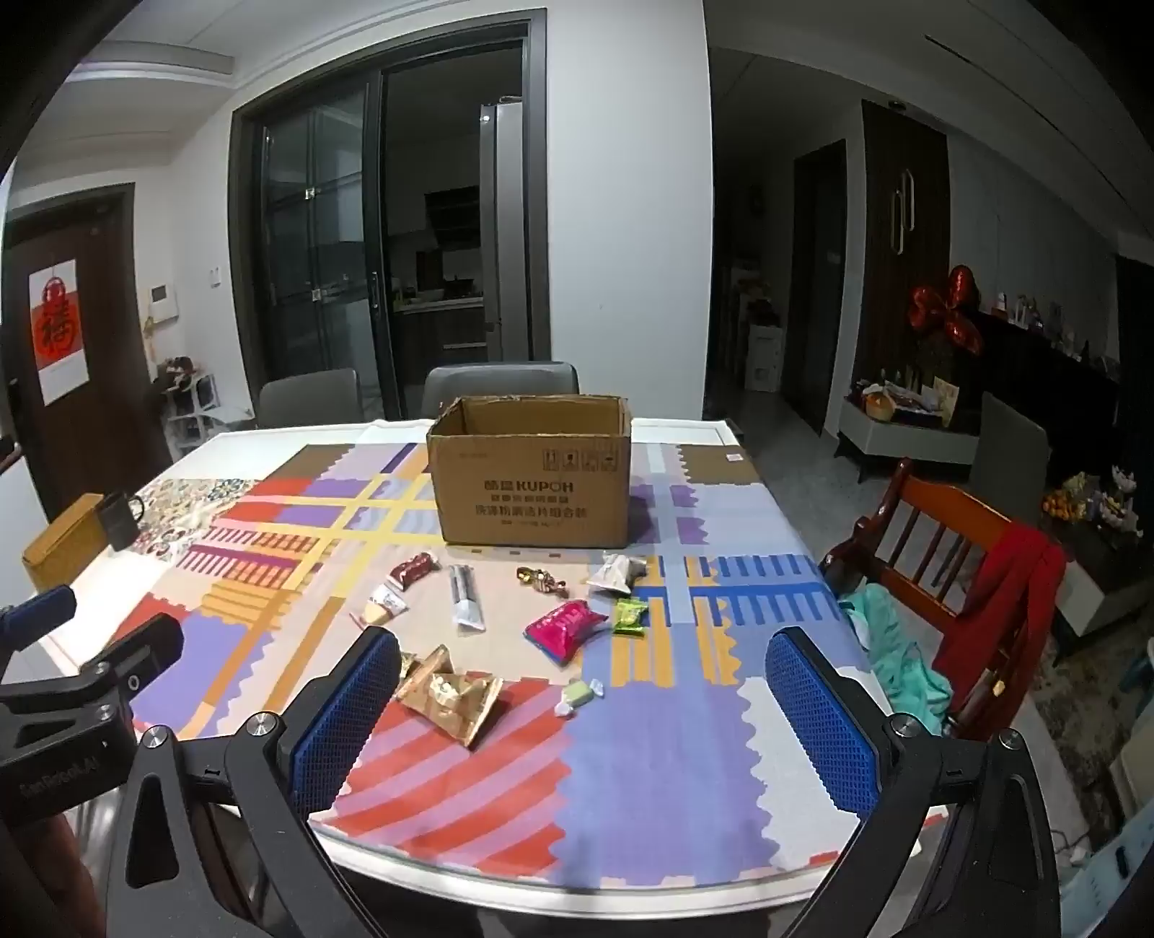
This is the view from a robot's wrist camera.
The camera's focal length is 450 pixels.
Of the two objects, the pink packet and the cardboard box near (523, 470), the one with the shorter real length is the pink packet.
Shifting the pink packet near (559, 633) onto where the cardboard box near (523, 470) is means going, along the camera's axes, 4.5 cm left, 15.6 cm up and 9.3 cm forward.
